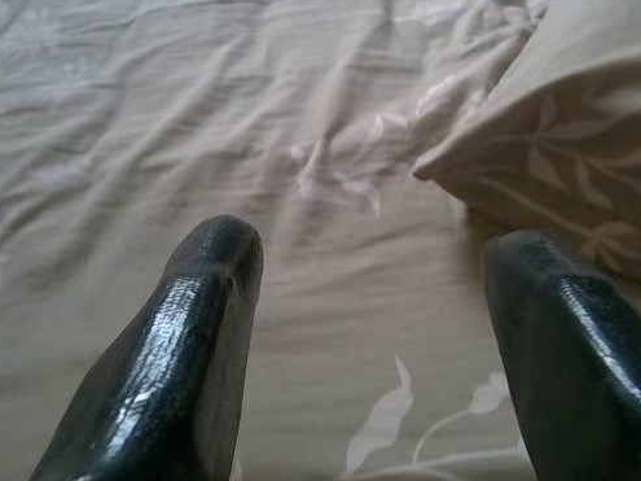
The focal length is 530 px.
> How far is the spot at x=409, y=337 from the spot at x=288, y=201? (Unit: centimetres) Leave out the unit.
13.7
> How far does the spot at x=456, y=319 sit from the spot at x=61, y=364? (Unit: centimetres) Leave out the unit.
25.0
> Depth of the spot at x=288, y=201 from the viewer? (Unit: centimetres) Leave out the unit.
38.8
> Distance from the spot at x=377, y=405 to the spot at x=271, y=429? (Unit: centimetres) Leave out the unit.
6.2
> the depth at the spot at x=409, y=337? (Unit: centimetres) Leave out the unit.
32.1
